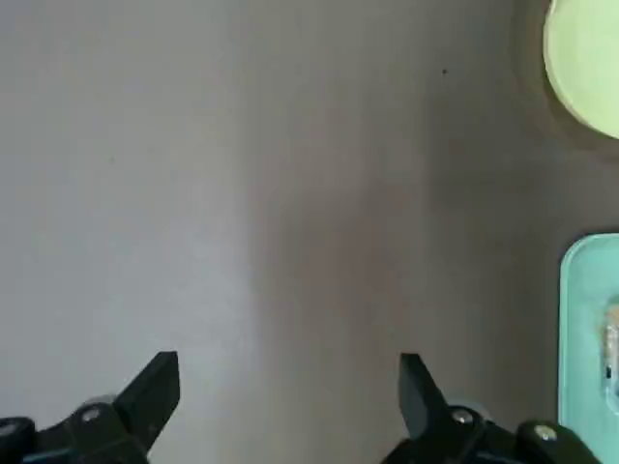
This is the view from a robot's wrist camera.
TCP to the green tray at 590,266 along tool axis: 20.2 cm
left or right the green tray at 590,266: Right
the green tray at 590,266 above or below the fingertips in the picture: Above
